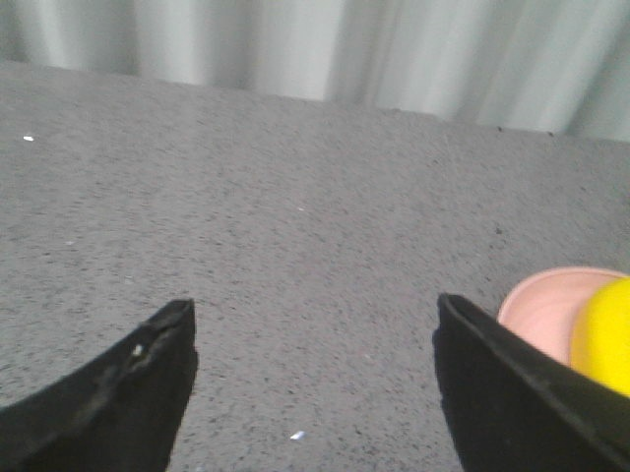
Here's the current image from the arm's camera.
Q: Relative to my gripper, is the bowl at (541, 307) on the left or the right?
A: Right.
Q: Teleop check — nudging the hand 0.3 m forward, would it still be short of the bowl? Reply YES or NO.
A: NO.
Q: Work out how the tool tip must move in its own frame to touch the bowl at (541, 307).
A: 0.169 m to the right, 0.117 m down and 0.213 m forward.
